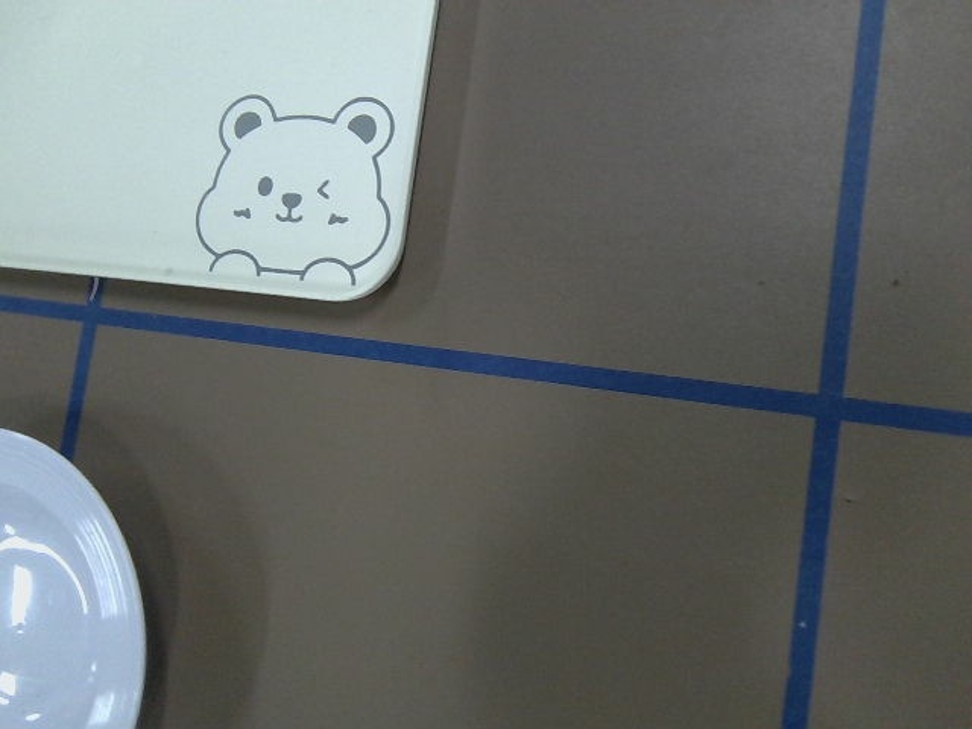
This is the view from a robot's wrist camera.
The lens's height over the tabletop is 331 mm.
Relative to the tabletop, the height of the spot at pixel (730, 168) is 0 mm.
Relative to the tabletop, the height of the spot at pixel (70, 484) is 35 mm.
